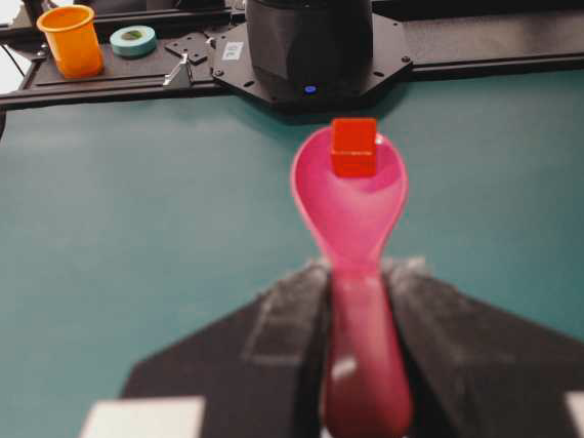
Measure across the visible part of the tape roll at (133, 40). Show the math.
Physical size ~ 5.3 cm
Edges: (110, 42), (157, 42)
Apparent size = 157 - 110 = 47 px
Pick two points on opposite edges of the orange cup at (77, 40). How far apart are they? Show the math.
Physical size ~ 5.1 cm
Edges: (49, 47), (96, 37)
Apparent size = sqrt((96 - 49)**2 + (47 - 37)**2) = 48 px
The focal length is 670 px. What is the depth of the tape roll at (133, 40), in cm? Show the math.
Distance = focal length * physical size / apparent size = 670 * 5.3 / 47 = 75.6 cm
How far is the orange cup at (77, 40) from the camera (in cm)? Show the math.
Distance = focal length * physical size / apparent size = 670 * 5.1 / 48 = 71.2 cm
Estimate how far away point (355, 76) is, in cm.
65.6
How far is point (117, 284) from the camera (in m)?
0.494
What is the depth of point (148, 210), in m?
0.556
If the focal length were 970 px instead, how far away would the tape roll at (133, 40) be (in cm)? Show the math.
Distance = focal length * physical size / apparent size = 970 * 5.3 / 47 = 109.4 cm
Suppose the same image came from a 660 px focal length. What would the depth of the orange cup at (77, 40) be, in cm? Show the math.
Distance = focal length * physical size / apparent size = 660 * 5.1 / 48 = 70.1 cm
